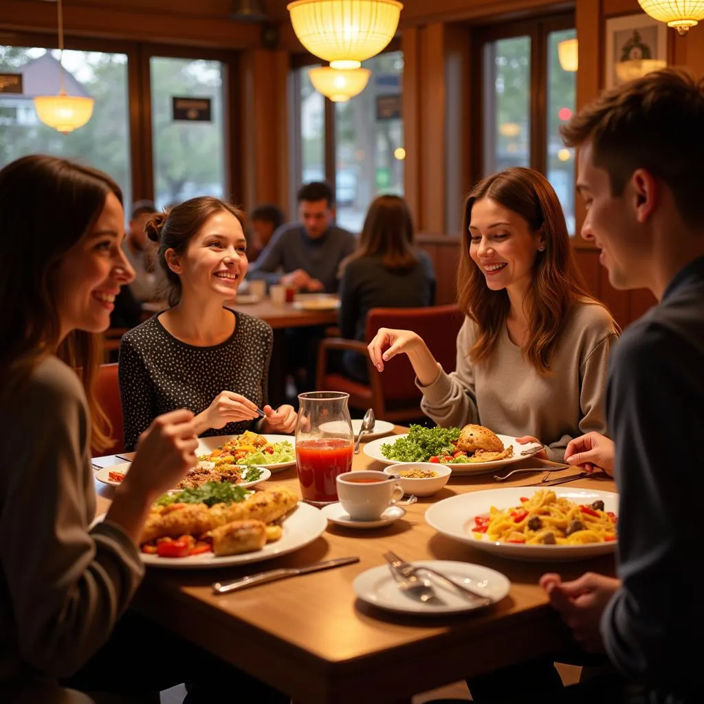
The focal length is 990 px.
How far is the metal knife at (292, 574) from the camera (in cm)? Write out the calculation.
Edge pixels: (212, 590), (356, 556)
Actual span parallel to the image plane ≈ 22.9 cm
Span in pixels = √((356 − 212)² + (590 − 556)²) = 148 px
Depth = focal length × actual span ÷ span in pixels = 990 × 22.9 ÷ 148 = 153.2 cm
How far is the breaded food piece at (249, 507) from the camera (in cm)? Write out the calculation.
Edge pixels: (212, 517), (298, 500)
Actual span parallel to the image plane ≈ 15.0 cm
Span in pixels = √((298 − 212)² + (517 − 500)²) = 88 px
Depth = focal length × actual span ÷ span in pixels = 990 × 15.0 ÷ 88 = 168.8 cm
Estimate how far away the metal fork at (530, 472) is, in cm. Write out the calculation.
Edge pixels: (493, 478), (566, 464)
Actual span parallel to the image plane ≈ 16.1 cm
Span in pixels = √((566 − 493)² + (478 − 464)²) = 74 px
Depth = focal length × actual span ÷ span in pixels = 990 × 16.1 ÷ 74 = 215.4 cm
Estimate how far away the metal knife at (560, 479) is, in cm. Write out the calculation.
Edge pixels: (534, 485), (591, 475)
Actual span parallel to the image plane ≈ 12.0 cm
Span in pixels = √((591 − 534)² + (485 − 475)²) = 58 px
Depth = focal length × actual span ÷ span in pixels = 990 × 12.0 ÷ 58 = 204.8 cm
